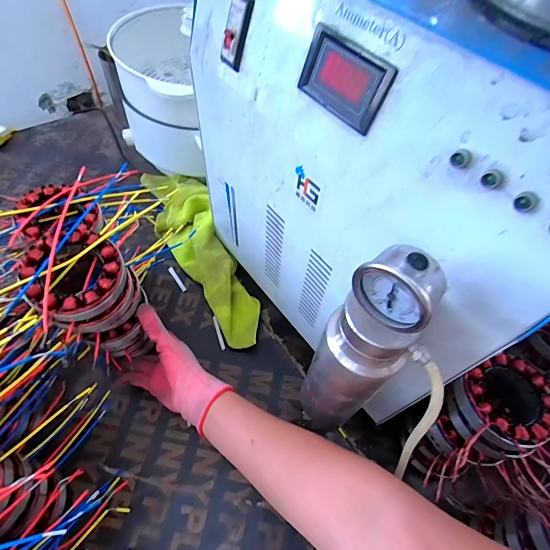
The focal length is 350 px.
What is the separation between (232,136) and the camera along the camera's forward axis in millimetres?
361

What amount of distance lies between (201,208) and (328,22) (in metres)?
0.397

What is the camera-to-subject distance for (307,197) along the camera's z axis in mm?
307

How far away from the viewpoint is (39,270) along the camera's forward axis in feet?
1.027

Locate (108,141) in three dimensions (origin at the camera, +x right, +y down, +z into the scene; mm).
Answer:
(-348, -278, 736)

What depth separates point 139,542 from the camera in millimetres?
396

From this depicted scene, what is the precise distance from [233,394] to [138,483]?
0.182 metres

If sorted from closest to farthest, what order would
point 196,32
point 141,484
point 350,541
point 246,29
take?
point 350,541 < point 246,29 < point 196,32 < point 141,484

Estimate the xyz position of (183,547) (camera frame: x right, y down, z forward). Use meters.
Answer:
(-0.103, 0.306, 0.397)

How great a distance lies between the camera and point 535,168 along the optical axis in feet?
0.580

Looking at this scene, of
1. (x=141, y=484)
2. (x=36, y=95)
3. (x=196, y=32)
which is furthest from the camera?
(x=36, y=95)

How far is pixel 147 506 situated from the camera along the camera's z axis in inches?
16.40

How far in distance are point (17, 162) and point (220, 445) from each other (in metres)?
0.691

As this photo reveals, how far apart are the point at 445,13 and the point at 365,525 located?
31.0 cm

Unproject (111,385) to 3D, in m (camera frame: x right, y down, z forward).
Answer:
(-0.224, 0.150, 0.482)

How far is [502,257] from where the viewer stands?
19.9cm

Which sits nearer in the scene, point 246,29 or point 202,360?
point 246,29

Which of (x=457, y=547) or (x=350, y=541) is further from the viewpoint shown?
(x=350, y=541)

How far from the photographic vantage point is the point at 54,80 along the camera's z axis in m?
0.786

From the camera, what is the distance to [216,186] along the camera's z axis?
467 mm

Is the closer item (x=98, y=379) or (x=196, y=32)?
(x=196, y=32)

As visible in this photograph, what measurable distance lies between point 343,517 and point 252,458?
9.1 cm

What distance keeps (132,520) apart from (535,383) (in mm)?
460
